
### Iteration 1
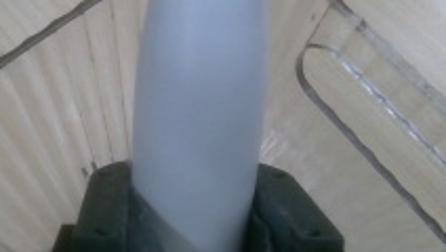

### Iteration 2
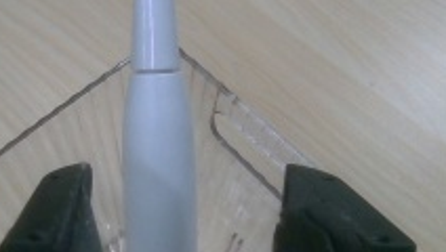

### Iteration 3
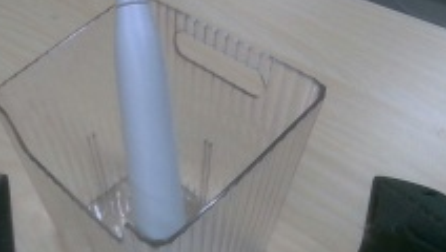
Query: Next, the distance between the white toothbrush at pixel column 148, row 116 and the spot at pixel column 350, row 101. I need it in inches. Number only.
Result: 7.8
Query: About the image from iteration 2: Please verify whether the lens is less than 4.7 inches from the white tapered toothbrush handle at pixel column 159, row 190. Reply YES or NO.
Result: YES.
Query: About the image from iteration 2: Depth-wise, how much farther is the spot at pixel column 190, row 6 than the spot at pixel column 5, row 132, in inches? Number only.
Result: 3.1
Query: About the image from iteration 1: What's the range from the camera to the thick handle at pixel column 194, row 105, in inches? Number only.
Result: 3.2
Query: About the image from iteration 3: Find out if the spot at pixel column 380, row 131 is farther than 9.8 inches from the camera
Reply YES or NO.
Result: YES.
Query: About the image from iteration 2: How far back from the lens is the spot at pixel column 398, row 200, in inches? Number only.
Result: 10.5
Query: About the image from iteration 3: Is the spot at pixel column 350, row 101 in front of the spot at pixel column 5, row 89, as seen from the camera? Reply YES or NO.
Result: NO.
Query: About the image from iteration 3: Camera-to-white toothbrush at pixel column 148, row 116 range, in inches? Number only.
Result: 8.1
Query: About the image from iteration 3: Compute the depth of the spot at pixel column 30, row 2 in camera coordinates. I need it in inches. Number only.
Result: 17.2
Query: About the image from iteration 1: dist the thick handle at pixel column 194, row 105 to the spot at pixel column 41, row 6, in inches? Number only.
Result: 6.5
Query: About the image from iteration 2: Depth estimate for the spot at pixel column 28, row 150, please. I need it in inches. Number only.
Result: 5.4
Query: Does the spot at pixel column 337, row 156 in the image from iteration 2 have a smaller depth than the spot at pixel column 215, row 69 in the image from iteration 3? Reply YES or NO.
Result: NO.
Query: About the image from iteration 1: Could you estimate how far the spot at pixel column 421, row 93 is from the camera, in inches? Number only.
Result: 9.1
